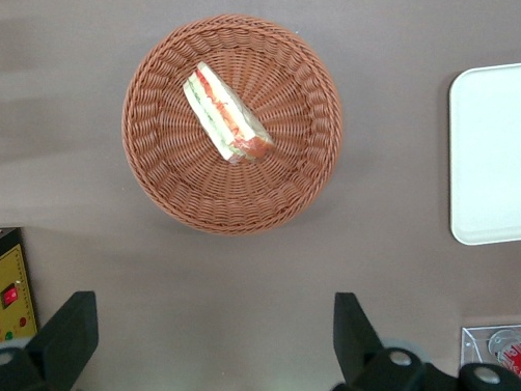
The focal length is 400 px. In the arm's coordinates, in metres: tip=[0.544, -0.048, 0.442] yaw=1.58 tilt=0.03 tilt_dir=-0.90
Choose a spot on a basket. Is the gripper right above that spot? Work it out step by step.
Basket: pixel (270, 67)
Where the gripper would land: (246, 149)
Gap right in the picture ≈ 0.034 m
Gap up in the picture ≈ 0.117 m
Picture right, in the arm's axes = (cos(yaw), sin(yaw)) = (cos(1.58), sin(1.58)) = (-0.009, 1.000)
Picture up, in the arm's axes = (-sin(yaw), cos(yaw)) = (-1.000, -0.009)
Move = gap right * picture right + gap up * picture up = 0.034 * (-0.009, 1.000) + 0.117 * (-1.000, -0.009) = (-0.117, 0.033) m
Target = tip + move = (0.544, -0.048) + (-0.117, 0.033) = (0.427, -0.015) m
Distance to move = sqrt((-0.117)^2 + 0.033^2) = 0.122 m
Lined up (within 0.02 m)? 0.122 >= 0.02, so no
